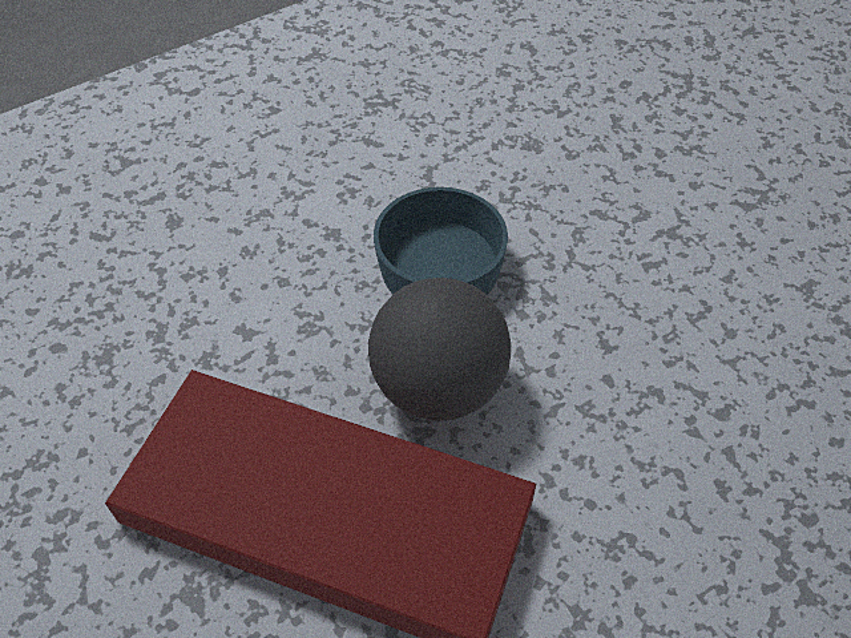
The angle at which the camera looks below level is 53°.
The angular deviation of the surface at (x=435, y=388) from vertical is 23°.
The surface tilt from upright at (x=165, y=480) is 90°.
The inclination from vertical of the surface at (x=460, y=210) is 7°.
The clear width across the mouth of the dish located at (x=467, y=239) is 6.6 cm.
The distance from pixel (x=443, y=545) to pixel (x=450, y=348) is 8.2 cm.
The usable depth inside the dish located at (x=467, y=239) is 2.2 cm.
